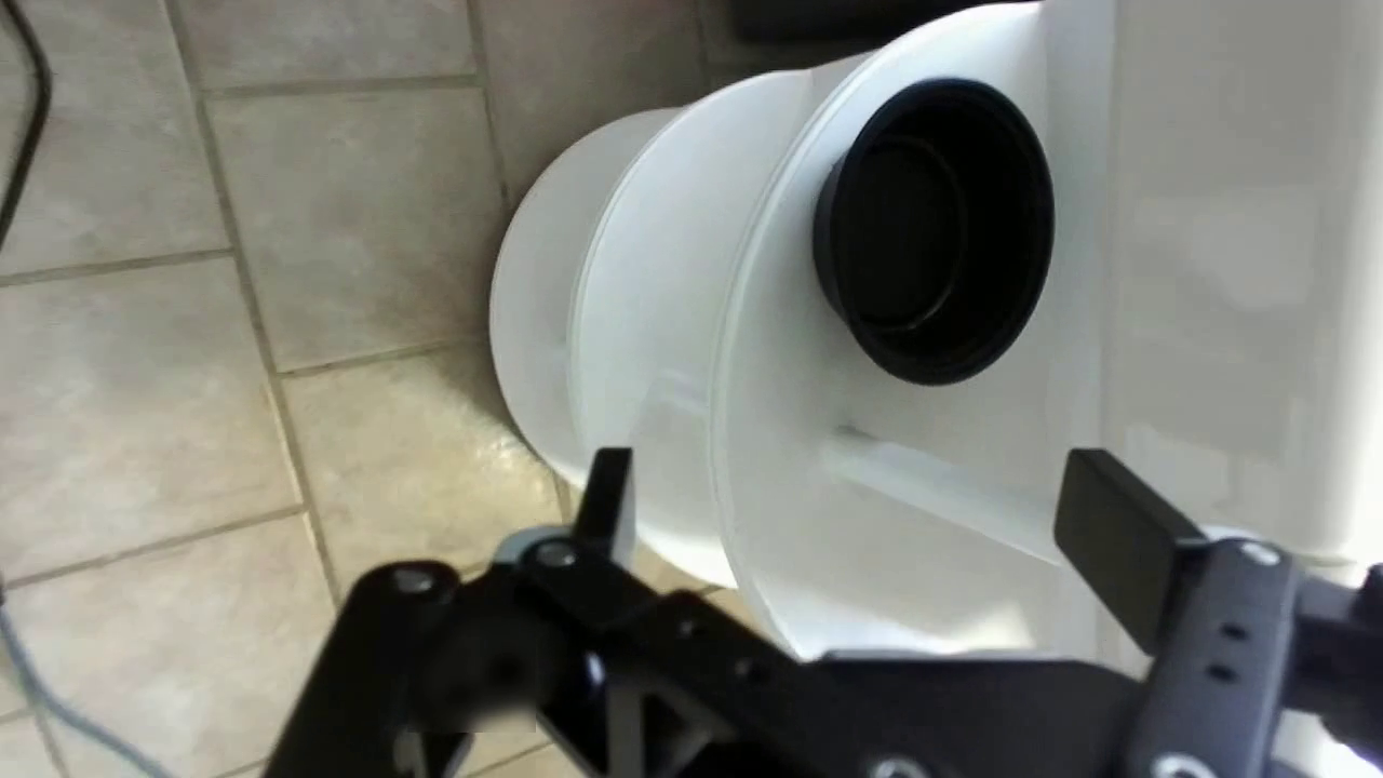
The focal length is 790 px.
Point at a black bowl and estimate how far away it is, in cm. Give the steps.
Pixel: (934, 228)
Edge pixels: (859, 343), (1023, 117)
Size in the image = √((1023 - 859)² + (343 - 117)²) = 279 px
Real size ≈ 17.2 cm
Depth = focal length × real size / size in the image = 790 × 17.2 / 279 = 48.7 cm
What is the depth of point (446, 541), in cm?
102.5
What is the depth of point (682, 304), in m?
0.74
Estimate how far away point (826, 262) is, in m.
0.47
